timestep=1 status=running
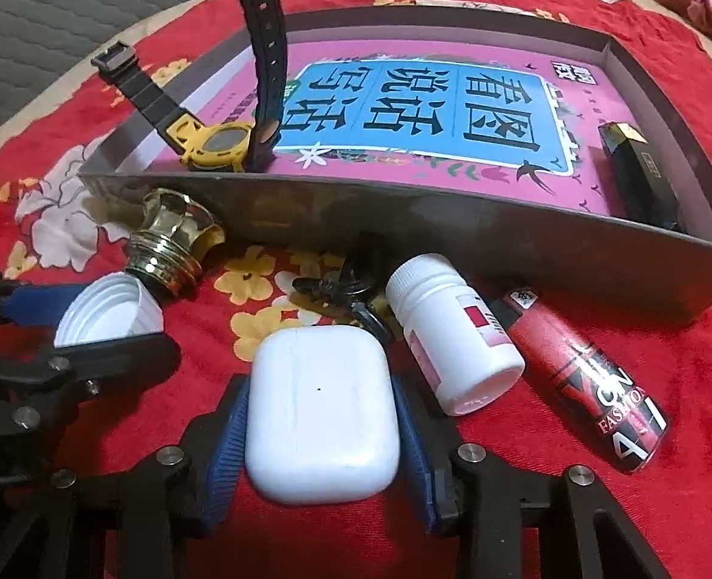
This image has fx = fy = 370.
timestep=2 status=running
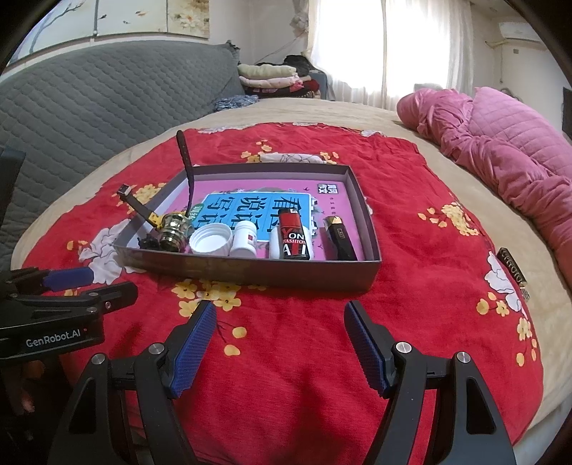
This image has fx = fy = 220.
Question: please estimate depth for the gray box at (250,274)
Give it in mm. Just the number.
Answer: 206

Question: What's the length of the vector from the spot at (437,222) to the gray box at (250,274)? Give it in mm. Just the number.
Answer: 286

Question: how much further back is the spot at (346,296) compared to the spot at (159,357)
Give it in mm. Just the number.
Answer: 136

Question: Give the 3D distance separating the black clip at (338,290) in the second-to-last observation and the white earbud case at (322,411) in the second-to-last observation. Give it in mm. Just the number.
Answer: 47

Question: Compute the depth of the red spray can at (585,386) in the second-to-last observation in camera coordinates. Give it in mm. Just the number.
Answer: 99

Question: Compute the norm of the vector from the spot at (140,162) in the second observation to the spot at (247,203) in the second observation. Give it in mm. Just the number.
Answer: 429

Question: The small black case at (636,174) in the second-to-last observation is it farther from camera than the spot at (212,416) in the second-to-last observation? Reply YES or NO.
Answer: YES

